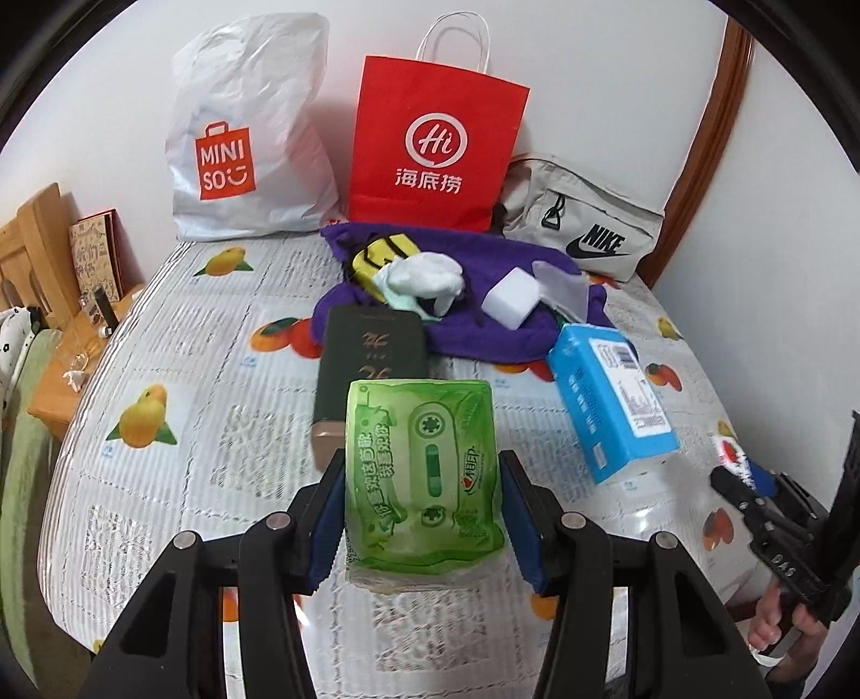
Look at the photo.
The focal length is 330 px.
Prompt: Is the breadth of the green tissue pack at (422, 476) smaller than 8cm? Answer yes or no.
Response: Yes.

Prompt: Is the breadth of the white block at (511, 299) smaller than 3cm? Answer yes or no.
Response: No.

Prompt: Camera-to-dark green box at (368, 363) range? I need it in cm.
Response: 22.8

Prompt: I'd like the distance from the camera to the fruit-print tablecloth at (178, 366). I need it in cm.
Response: 25.5

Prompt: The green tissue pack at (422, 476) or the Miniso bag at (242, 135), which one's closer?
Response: green tissue pack

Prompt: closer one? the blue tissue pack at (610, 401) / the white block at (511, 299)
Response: blue tissue pack

